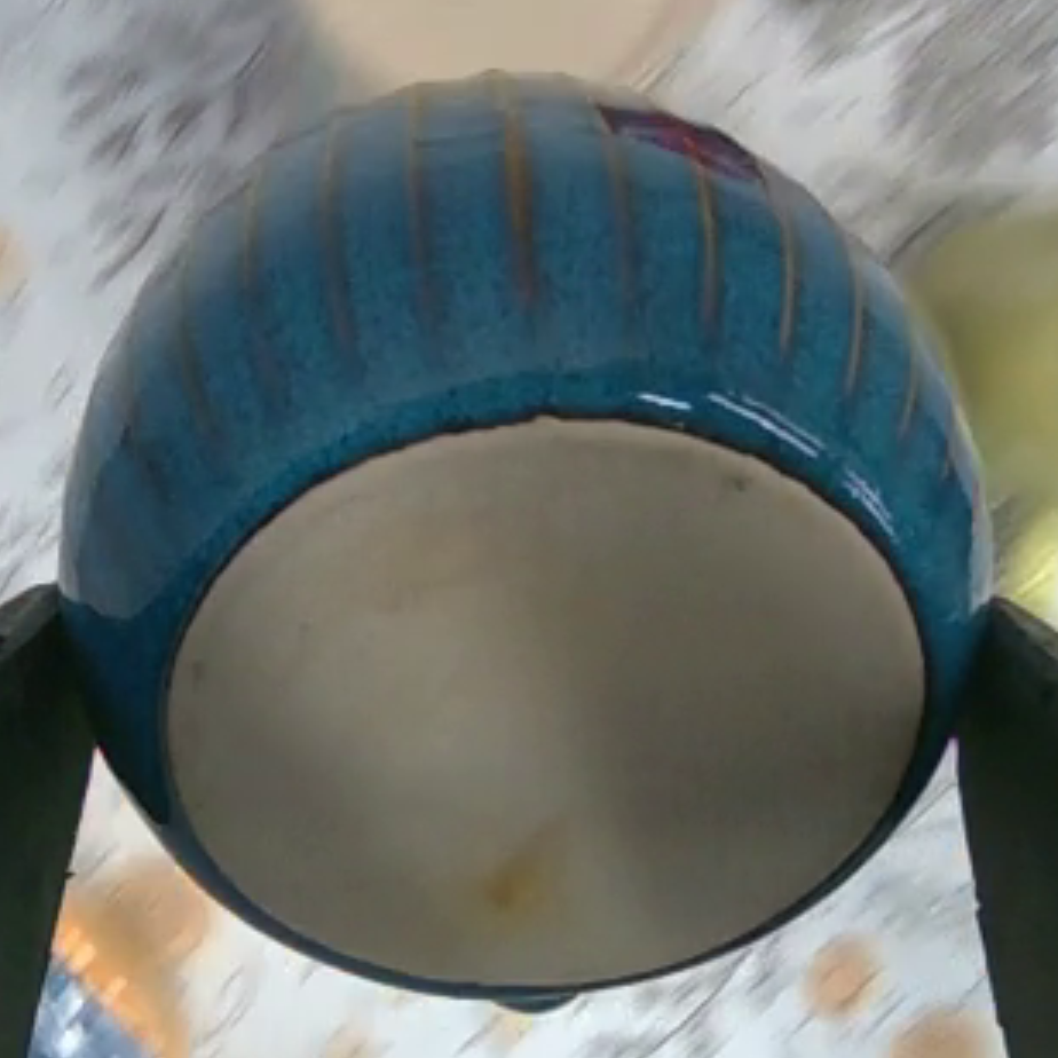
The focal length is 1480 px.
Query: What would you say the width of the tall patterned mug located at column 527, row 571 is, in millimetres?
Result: That'd be about 75 millimetres.
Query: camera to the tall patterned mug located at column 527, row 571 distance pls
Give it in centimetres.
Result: Maybe 11.2 centimetres.
